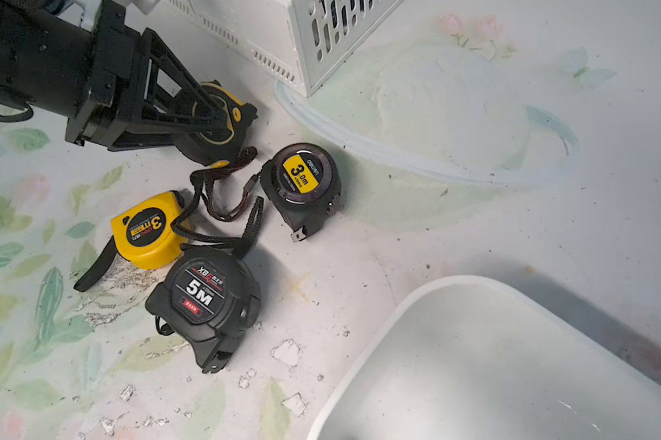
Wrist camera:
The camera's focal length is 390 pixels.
Query: From where this photo was taken, how far away is the white storage box at (293, 17)? Use inches. Tell me briefly.
Result: I'd say 12.1 inches.
Query: In this image, is the black tape measure at (301, 182) narrower than 1 inch? Return a boolean.
Result: false
